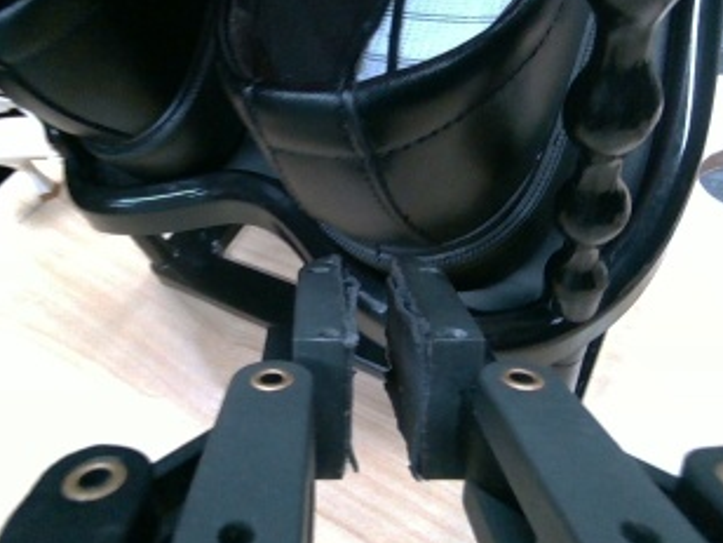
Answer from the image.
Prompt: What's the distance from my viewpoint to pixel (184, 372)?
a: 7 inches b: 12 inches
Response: b

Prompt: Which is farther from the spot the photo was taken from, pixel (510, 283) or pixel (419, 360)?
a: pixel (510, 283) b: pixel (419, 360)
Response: a

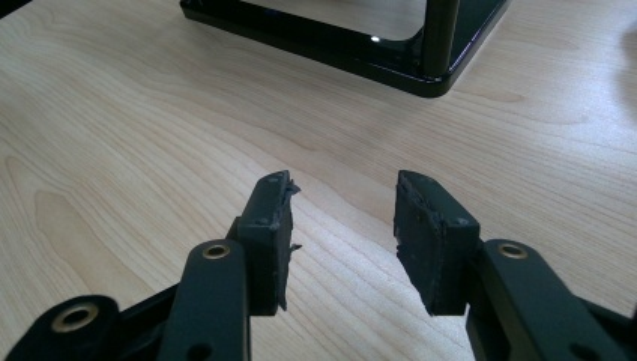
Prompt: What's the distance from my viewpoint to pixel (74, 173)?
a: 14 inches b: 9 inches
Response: b

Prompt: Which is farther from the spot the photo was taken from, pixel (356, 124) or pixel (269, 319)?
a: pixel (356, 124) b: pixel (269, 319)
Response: a

